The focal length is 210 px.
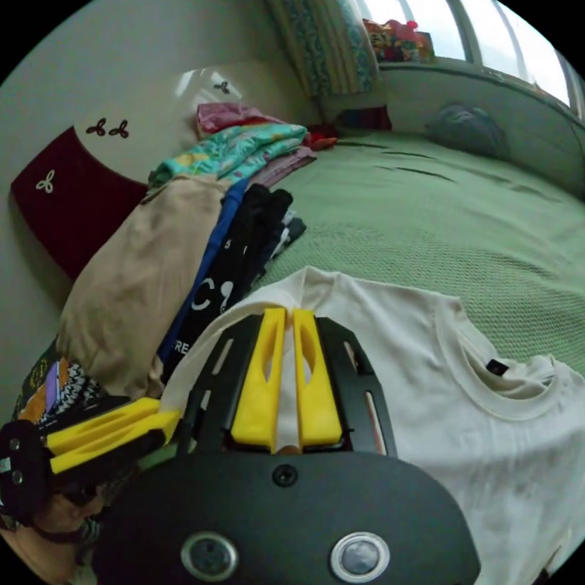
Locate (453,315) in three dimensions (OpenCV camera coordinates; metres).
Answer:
(0.176, 0.020, 0.188)

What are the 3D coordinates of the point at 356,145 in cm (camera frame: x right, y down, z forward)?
(28.6, -67.9, 81.0)

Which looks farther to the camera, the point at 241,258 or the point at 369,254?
the point at 369,254

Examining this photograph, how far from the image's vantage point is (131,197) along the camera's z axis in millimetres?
607

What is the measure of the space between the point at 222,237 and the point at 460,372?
0.299 m

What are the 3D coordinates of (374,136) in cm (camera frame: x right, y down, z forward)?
(41.2, -80.9, 87.3)

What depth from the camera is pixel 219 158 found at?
0.530m

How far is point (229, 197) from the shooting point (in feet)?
0.852

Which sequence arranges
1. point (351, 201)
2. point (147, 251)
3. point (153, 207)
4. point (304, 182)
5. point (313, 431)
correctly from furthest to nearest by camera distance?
point (304, 182)
point (351, 201)
point (153, 207)
point (147, 251)
point (313, 431)

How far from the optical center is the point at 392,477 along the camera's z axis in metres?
0.037

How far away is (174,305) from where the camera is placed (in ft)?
0.684

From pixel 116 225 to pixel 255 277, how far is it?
71.5 cm

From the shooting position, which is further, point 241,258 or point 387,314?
point 241,258

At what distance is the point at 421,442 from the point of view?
128 mm

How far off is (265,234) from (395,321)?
0.199 meters

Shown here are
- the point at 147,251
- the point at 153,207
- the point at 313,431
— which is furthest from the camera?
the point at 153,207

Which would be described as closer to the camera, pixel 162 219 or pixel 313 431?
pixel 313 431

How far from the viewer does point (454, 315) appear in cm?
18.9

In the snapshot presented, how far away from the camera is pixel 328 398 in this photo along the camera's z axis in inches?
2.65

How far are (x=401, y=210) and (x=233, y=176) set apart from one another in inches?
17.56

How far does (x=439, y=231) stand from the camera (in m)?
0.297

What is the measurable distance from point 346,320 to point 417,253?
15.7 centimetres

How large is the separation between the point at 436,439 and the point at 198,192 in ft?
1.291
